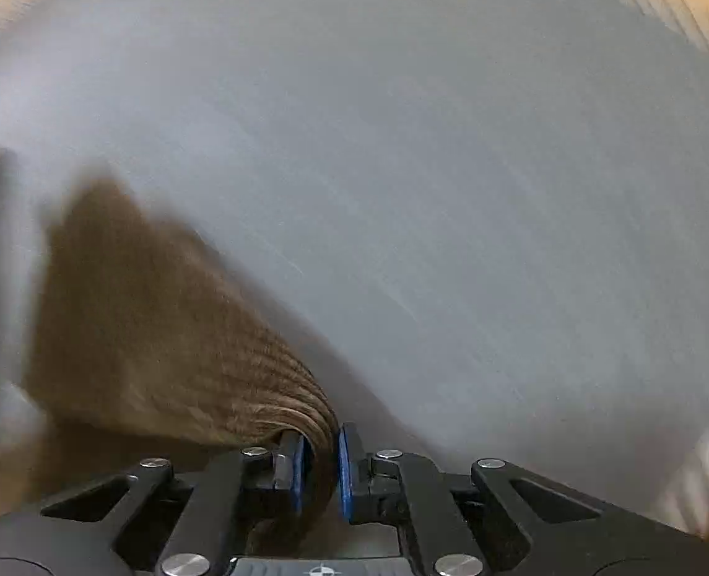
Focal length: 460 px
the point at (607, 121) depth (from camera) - 26.6cm
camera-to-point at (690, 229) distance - 22.5cm
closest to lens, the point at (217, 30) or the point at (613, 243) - the point at (613, 243)
